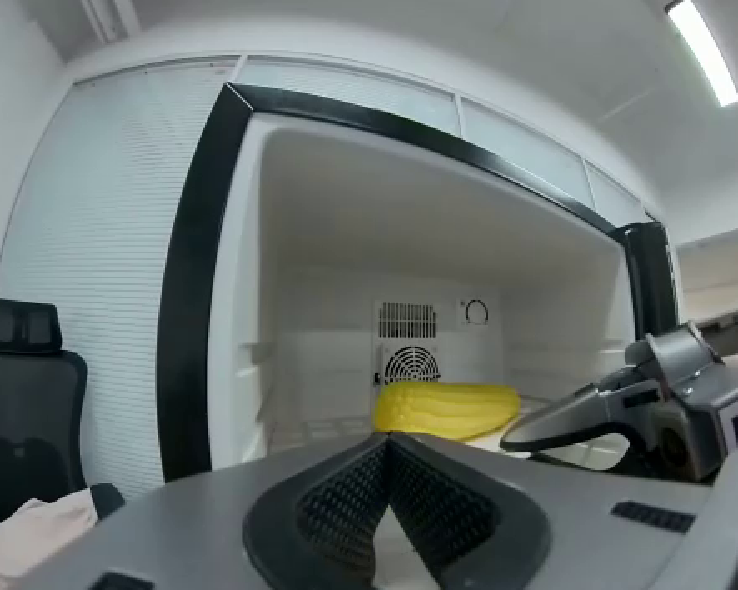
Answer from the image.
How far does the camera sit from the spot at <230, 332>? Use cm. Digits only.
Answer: 8.9
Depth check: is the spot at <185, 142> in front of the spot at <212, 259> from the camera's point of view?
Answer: No
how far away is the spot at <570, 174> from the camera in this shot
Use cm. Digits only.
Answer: 125.4
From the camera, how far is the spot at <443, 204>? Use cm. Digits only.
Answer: 16.7
